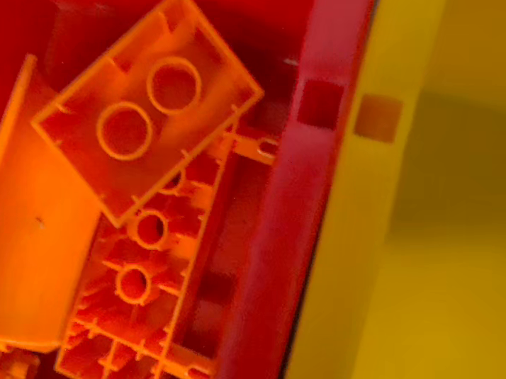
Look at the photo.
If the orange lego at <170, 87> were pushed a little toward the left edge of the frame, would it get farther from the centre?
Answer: yes
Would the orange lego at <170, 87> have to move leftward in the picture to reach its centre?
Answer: no
